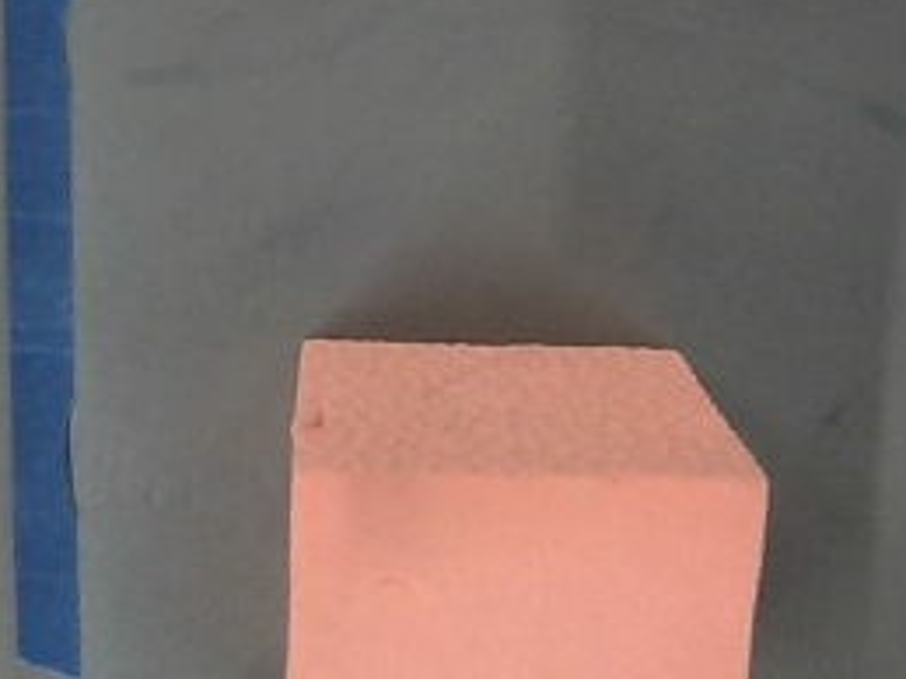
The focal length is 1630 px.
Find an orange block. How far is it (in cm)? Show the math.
Pixel: (522, 575)
Edges: (290, 635), (747, 661)
Apparent span = √((747 - 290)² + (661 - 635)²) = 458 px
True span ≈ 5.5 cm
Depth = focal length × true span / apparent span = 1630 × 5.5 / 458 = 19.6 cm
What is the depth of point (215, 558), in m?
0.256
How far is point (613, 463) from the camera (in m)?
0.197
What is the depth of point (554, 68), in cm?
24.4
